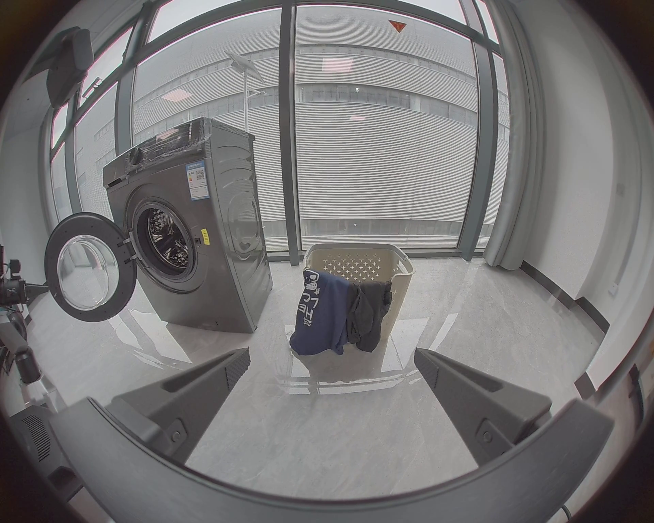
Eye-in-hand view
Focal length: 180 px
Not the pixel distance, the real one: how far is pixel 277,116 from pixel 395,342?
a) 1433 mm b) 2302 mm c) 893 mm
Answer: a)
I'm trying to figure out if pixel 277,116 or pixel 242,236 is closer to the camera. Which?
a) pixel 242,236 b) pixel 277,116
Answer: a)
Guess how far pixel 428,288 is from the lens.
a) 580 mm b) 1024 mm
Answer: b)
